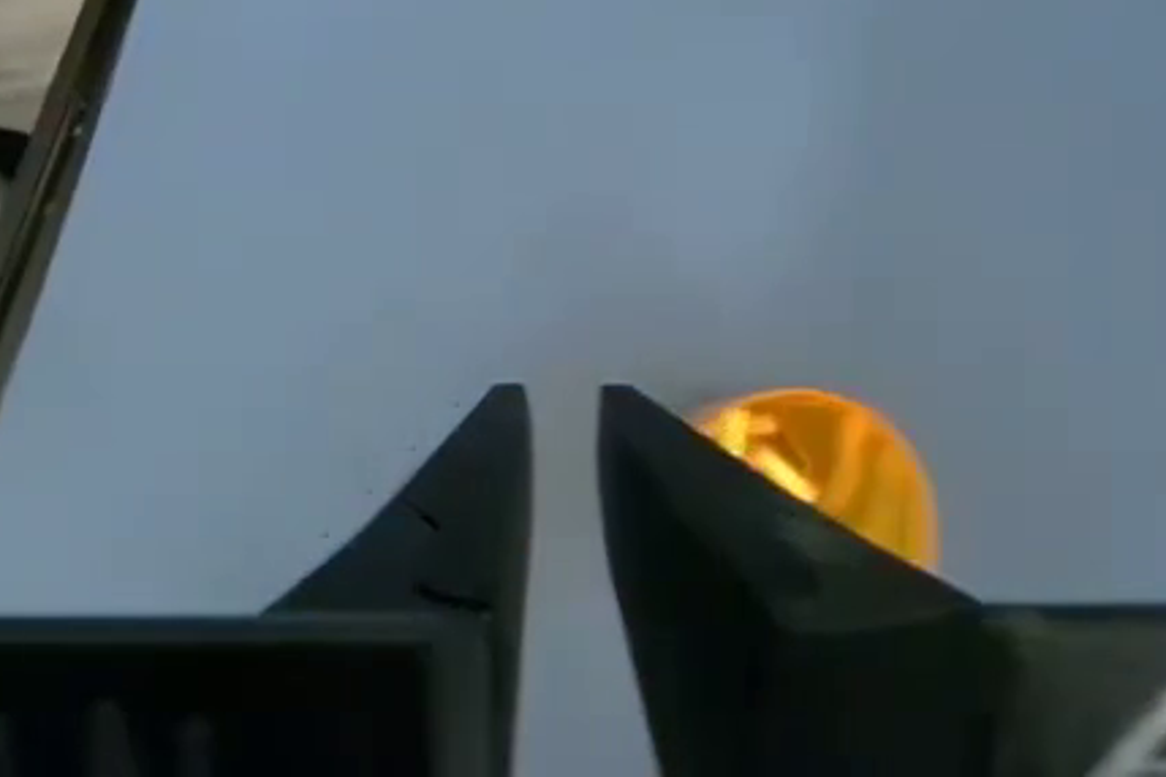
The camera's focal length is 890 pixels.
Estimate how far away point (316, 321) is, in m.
0.22
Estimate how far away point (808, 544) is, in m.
0.07
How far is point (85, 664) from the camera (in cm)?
3.4
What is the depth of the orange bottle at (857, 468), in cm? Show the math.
True size ~ 5.1 cm
Opposite edges: (744, 397), (935, 517)
Size in pixels = sqrt((935 - 744)**2 + (517 - 397)**2) = 226 px
Distance = focal length * true size / size in pixels = 890 * 5.1 / 226 = 20.1 cm
